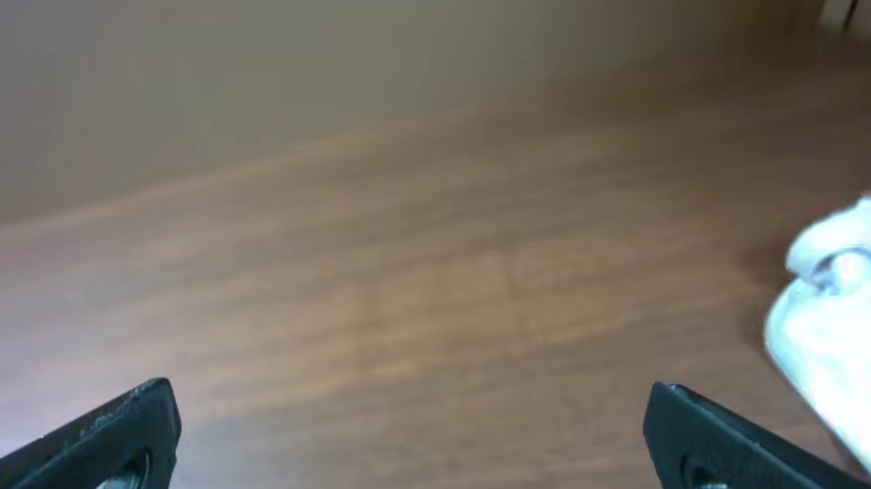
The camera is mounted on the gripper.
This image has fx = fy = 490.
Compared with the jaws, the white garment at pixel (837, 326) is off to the right.
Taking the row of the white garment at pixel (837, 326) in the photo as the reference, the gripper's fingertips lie below it.
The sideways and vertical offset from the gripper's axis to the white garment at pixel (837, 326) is 212 millimeters right and 79 millimeters down.
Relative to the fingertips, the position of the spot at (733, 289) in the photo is higher.
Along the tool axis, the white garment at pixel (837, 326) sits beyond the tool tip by 134 millimeters.
